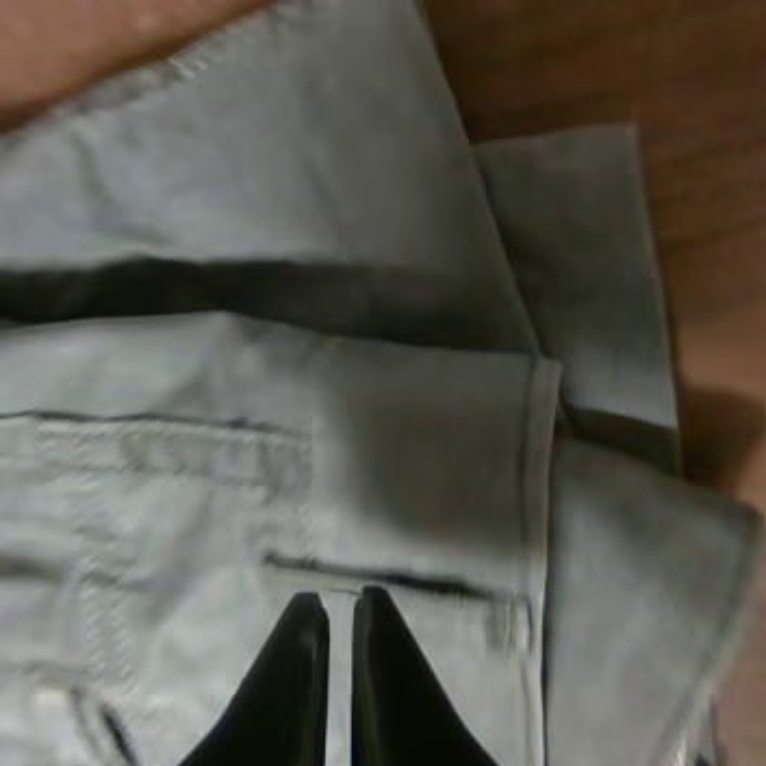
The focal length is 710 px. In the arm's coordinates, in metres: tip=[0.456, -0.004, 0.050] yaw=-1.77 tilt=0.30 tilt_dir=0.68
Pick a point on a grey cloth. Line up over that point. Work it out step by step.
Grey cloth: pixel (98, 478)
Going straight down, the gripper lands at: (393, 514)
Error right in the image ~ -0.070 m
Error up in the image ~ -0.003 m
Image right, in the arm's axes = (cos(yaw), sin(yaw)) = (cos(-1.77), sin(-1.77)) = (-0.198, -0.980)
Image up, in the arm's axes = (-sin(yaw), cos(yaw)) = (0.980, -0.198)
Move = error right * image right + error up * image up = -0.070 * (-0.198, -0.980) + (-0.003) * (0.980, -0.198) = (0.011, 0.069) m
New position = tip + move = (0.456, -0.004) + (0.011, 0.069) = (0.467, 0.065) m
Length of the move = sqrt(0.011**2 + 0.069**2) = 0.070 m
Lined up already (within 0.02 m)? 0.070 >= 0.02, so no
